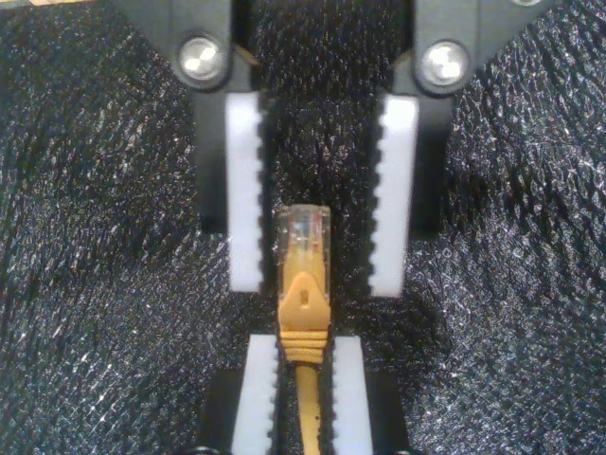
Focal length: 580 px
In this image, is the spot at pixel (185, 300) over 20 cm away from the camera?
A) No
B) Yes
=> B) Yes
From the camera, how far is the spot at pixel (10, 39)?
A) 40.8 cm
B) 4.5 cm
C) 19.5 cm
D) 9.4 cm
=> A) 40.8 cm
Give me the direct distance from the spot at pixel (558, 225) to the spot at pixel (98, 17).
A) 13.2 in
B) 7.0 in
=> A) 13.2 in
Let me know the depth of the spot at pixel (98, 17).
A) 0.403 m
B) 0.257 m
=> A) 0.403 m
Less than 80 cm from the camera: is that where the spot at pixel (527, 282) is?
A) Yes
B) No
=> A) Yes
